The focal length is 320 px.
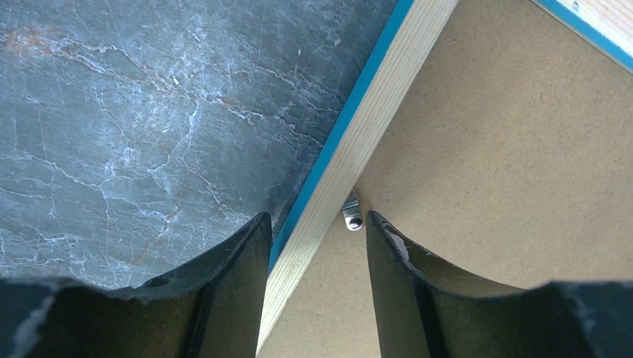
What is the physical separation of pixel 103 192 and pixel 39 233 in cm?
3.8

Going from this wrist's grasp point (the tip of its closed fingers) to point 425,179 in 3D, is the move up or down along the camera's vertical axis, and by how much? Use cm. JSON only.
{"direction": "up", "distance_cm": 1.9}

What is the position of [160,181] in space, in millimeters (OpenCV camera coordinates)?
(-72, 1, 144)

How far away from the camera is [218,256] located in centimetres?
9.3

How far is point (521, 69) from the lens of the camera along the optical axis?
5.62 inches

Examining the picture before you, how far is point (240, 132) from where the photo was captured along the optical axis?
0.14 m

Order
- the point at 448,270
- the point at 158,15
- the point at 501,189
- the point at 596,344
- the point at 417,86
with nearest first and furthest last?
the point at 596,344 < the point at 448,270 < the point at 158,15 < the point at 417,86 < the point at 501,189

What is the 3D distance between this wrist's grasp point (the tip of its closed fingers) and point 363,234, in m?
0.03

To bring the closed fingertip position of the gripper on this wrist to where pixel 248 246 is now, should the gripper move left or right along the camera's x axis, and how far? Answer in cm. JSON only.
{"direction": "left", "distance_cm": 2.1}

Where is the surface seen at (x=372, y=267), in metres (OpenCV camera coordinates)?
(0.020, 0.034, 0.127)

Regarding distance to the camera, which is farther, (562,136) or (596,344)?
(562,136)

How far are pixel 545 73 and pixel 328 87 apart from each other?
0.10m

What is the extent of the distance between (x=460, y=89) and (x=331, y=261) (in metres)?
0.10

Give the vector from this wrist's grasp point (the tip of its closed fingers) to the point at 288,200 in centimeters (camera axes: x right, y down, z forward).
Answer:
(-1.4, -0.9, 0.5)

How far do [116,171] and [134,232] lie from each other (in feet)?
0.10

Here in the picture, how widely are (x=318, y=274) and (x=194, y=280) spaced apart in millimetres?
105

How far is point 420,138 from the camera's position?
0.15 meters

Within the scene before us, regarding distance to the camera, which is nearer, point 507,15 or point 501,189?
point 507,15

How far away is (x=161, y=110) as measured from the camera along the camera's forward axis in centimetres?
13.2

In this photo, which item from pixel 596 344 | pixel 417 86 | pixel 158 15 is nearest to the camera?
pixel 596 344

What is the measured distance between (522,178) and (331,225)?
0.329ft

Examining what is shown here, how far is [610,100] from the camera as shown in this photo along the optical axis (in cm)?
15.0

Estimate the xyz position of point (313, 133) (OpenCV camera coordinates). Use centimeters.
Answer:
(-0.3, -2.1, 14.3)

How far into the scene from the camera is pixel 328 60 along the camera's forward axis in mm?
132

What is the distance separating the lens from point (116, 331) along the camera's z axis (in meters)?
0.04

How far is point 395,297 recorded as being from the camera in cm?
9.0

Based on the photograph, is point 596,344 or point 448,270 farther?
point 448,270
